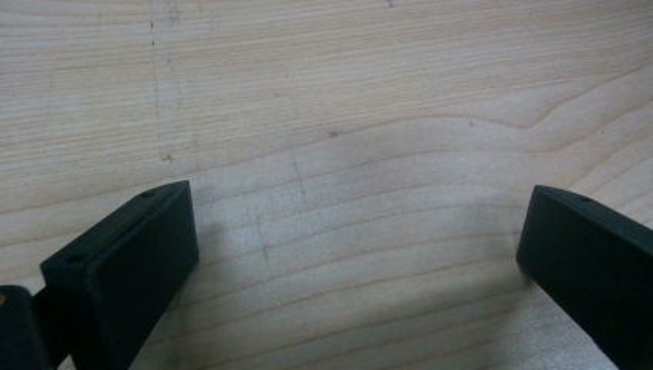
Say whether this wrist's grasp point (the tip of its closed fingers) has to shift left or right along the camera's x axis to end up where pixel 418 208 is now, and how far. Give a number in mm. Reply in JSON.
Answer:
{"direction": "right", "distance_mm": 18}

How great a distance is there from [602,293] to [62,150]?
0.154 metres

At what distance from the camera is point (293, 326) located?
88 mm

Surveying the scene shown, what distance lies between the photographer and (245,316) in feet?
0.292

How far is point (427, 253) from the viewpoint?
0.096m

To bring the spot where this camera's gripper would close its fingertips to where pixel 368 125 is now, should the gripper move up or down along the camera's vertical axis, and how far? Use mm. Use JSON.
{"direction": "up", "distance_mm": 28}

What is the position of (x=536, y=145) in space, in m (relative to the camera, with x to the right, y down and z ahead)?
(0.071, -0.013, 0.113)

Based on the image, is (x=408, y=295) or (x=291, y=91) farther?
(x=291, y=91)

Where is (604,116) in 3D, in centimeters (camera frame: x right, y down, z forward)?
(9.9, -2.5, 11.8)

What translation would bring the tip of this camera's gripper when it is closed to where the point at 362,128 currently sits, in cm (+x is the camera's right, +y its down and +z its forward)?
(0.3, -2.7, 0.1)

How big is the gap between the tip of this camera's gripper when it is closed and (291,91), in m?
0.048

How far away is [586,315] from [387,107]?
0.081m

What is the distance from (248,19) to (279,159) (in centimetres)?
6.9

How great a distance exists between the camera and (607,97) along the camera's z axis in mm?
122

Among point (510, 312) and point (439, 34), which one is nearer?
point (510, 312)

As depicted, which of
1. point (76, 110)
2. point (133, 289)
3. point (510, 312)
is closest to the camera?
point (133, 289)

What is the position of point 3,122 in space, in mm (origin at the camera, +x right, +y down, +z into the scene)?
(-112, -22, 116)

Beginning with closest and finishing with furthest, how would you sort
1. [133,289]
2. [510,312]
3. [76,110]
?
[133,289] → [510,312] → [76,110]

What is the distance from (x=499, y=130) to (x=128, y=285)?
0.117m

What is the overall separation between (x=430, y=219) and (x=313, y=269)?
0.038 meters

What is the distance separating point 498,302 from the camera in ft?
0.298

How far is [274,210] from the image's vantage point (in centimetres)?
10.2

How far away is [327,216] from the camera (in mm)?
101

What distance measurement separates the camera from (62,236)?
9.8 centimetres

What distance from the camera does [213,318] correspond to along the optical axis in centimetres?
8.9

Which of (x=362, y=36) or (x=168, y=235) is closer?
(x=168, y=235)
